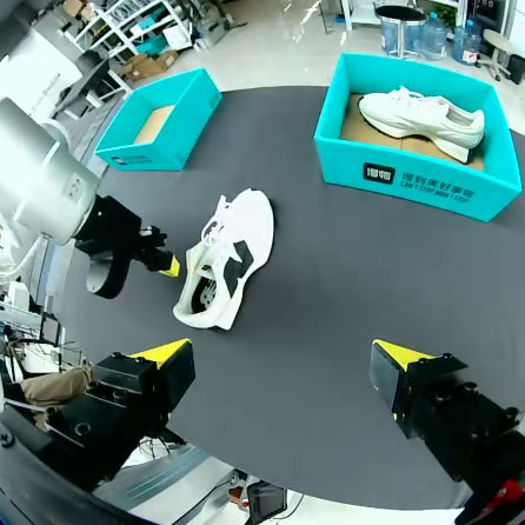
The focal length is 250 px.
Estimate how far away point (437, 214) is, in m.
0.417
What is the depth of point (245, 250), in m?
0.457
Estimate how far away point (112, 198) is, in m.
0.252
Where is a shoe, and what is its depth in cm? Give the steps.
Location: (230, 253)
Edges: (196, 243), (252, 274)
Apparent span = √((252 - 196)² + (274 - 243)²) = 64 px
Actual span ≈ 12.1 cm
Distance = focal length × actual span / apparent span = 250 × 12.1 / 64 = 47.3 cm
